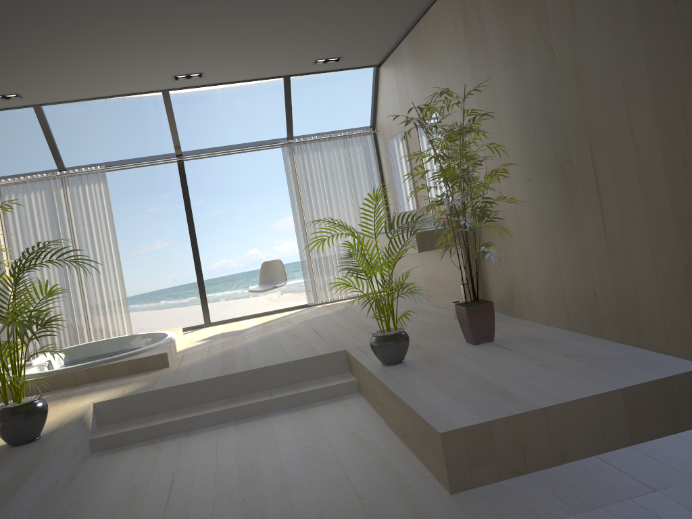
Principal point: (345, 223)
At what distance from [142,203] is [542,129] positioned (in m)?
14.7

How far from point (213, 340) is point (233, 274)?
11.5 metres

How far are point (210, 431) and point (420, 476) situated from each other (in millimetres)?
1753

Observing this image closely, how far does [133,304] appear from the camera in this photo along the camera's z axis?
16.5 m

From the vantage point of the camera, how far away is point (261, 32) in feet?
17.5

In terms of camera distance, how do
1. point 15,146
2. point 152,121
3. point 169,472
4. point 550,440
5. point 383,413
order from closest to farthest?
point 550,440 → point 169,472 → point 383,413 → point 15,146 → point 152,121

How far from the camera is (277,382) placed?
4447 mm

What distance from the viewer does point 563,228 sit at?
3.82m

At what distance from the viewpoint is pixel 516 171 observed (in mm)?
4297

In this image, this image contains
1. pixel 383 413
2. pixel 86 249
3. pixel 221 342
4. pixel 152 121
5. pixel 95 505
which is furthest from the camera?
pixel 152 121

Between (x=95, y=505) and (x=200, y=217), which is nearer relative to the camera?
(x=95, y=505)

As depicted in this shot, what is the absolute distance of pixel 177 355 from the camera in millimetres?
5613

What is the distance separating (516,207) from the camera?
4.39 meters

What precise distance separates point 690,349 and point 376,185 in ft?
16.6

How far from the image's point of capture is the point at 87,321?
272 inches

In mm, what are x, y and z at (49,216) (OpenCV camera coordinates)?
(-3411, -81, 6885)

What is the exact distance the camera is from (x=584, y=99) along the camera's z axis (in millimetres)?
3391

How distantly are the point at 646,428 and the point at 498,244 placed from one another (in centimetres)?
221

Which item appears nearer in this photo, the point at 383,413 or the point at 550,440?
the point at 550,440

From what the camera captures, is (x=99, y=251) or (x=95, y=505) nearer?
(x=95, y=505)

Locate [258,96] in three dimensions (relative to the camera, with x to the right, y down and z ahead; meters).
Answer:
(-2.59, -3.76, 17.67)

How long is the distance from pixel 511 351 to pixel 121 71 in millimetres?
4418

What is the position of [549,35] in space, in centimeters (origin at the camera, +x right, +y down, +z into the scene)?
(123, -114, 363)
